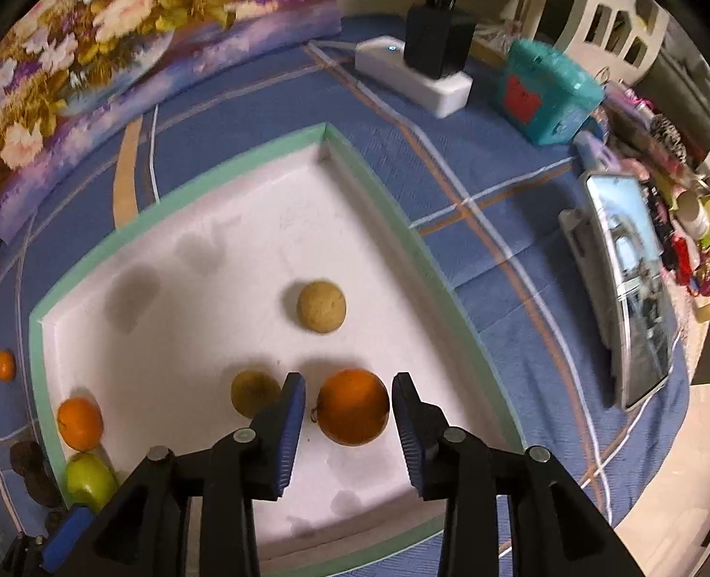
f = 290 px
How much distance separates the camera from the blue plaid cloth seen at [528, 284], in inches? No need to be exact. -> ~6in
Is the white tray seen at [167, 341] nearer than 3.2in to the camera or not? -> nope
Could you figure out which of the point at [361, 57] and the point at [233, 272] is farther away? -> the point at [361, 57]
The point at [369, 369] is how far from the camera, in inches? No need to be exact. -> ~6in
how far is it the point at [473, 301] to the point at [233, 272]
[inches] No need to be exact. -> ~6in
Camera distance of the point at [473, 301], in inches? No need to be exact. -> ~6in
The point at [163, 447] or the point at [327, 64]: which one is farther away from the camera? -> the point at [327, 64]
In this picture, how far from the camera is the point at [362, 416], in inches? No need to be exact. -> ~4in
